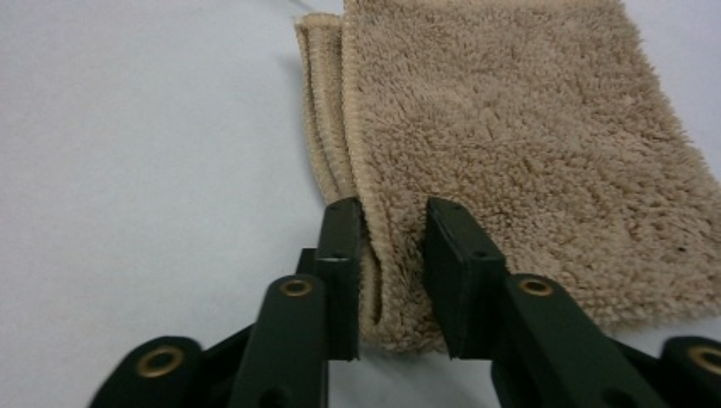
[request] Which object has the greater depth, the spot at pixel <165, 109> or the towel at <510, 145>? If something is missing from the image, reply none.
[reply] Between the spot at pixel <165, 109> and the towel at <510, 145>, the more distant from the lens is the spot at pixel <165, 109>.
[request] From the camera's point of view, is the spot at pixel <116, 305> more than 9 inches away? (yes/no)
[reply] No.
